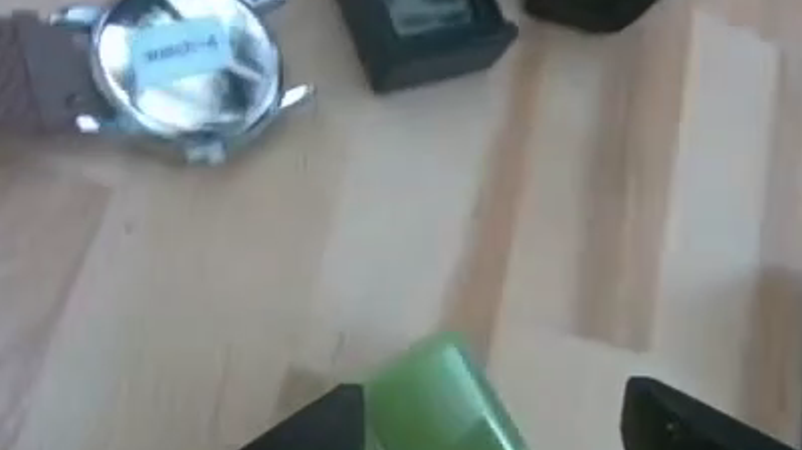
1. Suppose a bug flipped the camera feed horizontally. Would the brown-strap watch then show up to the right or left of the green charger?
right
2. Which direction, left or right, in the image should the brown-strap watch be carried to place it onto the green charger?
right
